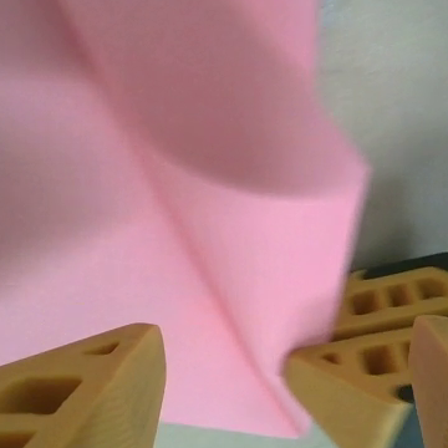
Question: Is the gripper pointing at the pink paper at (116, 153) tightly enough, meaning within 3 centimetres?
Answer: No

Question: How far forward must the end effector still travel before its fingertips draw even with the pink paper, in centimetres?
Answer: About 2.9 centimetres

